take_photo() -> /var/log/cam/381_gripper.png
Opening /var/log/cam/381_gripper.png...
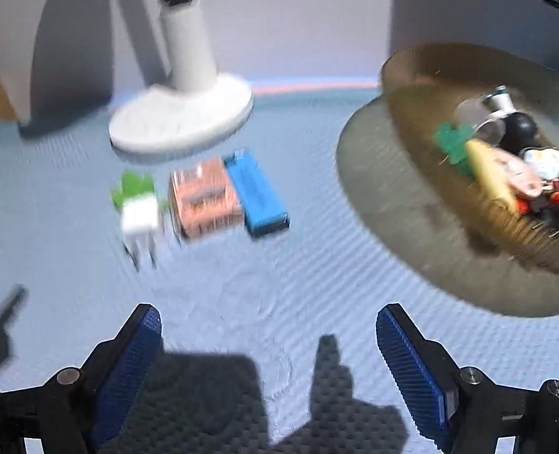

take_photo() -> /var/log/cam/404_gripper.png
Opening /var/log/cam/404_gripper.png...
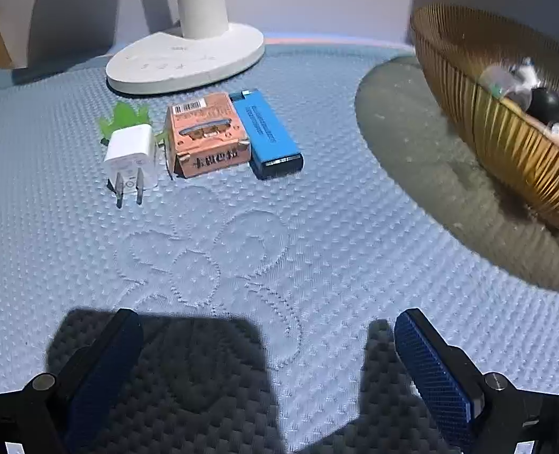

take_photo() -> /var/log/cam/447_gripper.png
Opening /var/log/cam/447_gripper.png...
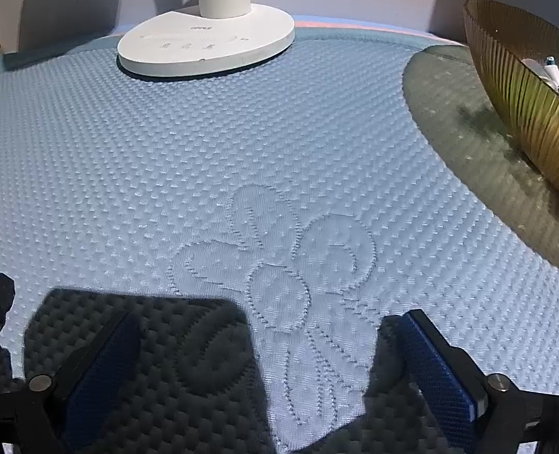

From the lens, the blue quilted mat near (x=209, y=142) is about 174 millimeters away.
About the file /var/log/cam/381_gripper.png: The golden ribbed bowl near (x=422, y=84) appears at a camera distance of 269 millimeters.
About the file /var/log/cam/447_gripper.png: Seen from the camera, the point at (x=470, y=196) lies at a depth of 155 millimeters.
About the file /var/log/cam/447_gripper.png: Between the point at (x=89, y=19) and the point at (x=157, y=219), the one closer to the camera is the point at (x=157, y=219).
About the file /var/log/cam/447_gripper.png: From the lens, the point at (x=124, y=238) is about 137 millimeters away.
